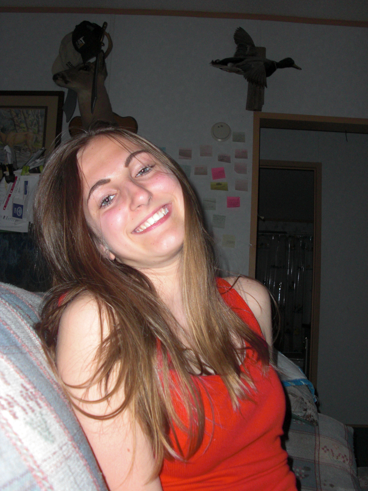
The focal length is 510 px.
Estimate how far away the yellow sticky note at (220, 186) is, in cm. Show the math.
Opposite edges: (210, 186), (227, 186)
Real span ≈ 10.4 cm
Apparent span = 227 - 210 = 17 px
Depth = focal length · real span / apparent span = 510 · 10.4 / 17 = 312.0 cm
